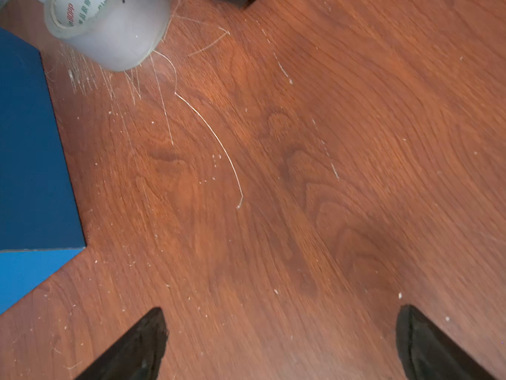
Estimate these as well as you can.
The end effector points straight at the white tape roll seen at (x=107, y=4) after shifting 14.0 centimeters to the left and 11.6 centimeters up.
Measured along the approach axis, the fingertips are short of the white tape roll seen at (x=107, y=4) by 16.5 centimeters.
The straight-line distance between the gripper tips and the blue shoebox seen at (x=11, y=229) is 20.5 centimeters.
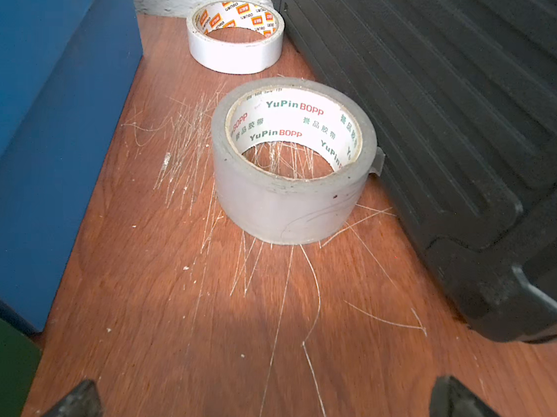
The end effector points straight at the black case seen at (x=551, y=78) after shifting 9.0 centimeters to the right and 7.5 centimeters up.
Measured along the approach axis, the fingertips are short of the white tape roll seen at (x=290, y=211) by 9.5 centimeters.
